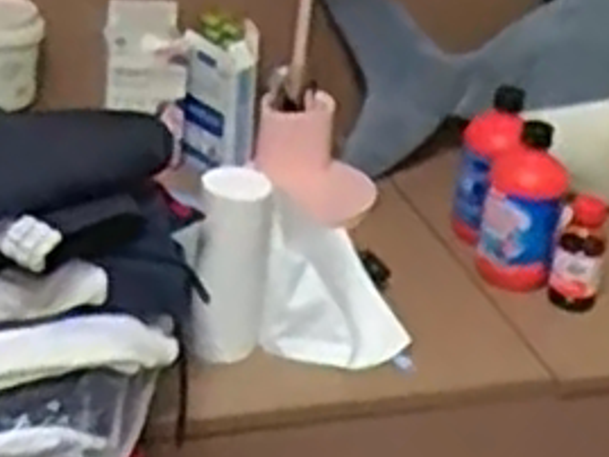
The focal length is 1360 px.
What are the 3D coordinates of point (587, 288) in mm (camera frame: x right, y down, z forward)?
(257, 54, 1260)

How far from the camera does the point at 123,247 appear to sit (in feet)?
3.162

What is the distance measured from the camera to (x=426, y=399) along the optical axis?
115.6cm

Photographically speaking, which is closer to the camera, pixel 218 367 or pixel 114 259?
pixel 114 259

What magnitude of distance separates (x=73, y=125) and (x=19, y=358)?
0.184 metres

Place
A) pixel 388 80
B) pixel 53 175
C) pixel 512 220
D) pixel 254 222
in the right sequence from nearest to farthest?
pixel 53 175
pixel 254 222
pixel 512 220
pixel 388 80

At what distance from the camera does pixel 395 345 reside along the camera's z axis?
3.877ft

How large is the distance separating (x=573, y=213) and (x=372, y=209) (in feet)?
0.731

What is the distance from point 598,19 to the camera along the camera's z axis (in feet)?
4.654

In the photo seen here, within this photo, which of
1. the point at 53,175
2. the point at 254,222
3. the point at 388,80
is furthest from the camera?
the point at 388,80

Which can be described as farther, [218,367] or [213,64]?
[213,64]

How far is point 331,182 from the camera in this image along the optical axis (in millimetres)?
1419

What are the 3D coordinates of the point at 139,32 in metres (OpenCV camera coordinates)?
(-0.171, -0.202, 1.394)

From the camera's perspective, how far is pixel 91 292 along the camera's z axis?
3.183 feet

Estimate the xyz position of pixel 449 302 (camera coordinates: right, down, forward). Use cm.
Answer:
(13.6, 6.9, 129.8)

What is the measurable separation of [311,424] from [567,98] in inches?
18.10

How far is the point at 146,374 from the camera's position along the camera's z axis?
38.98 inches

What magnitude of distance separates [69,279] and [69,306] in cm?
2.4

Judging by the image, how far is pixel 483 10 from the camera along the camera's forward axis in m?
1.574

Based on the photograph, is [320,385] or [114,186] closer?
[114,186]

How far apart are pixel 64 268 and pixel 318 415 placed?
279mm

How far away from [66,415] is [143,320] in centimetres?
11.1

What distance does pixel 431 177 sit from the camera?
1.449 metres
